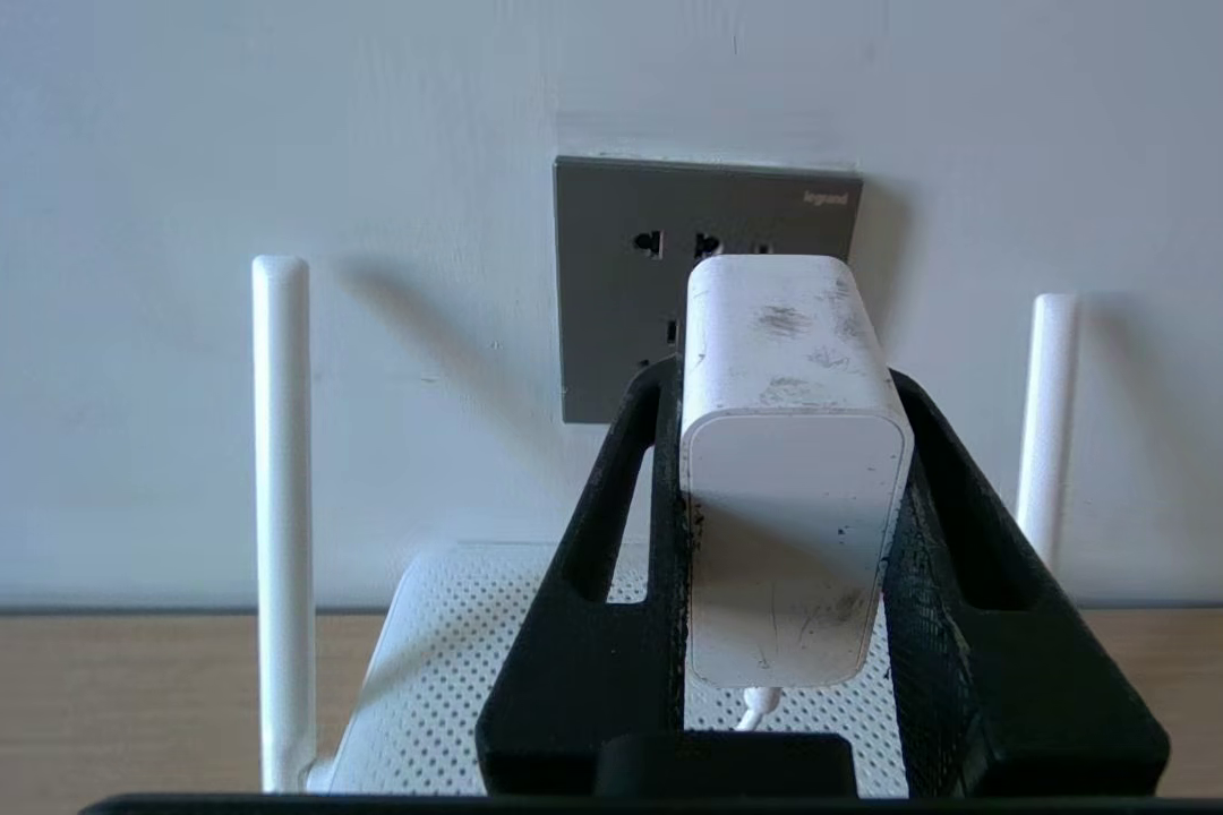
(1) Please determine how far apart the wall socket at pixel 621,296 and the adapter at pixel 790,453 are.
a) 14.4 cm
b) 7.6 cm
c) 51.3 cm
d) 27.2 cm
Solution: a) 14.4 cm
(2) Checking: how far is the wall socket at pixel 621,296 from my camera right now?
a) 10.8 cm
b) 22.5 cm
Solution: b) 22.5 cm
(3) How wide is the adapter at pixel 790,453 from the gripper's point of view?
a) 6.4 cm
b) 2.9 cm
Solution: b) 2.9 cm
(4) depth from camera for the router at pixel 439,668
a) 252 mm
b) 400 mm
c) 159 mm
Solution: a) 252 mm
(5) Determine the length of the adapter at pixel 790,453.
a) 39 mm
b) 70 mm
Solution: b) 70 mm
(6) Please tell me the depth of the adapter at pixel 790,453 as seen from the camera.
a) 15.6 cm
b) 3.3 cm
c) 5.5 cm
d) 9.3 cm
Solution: d) 9.3 cm
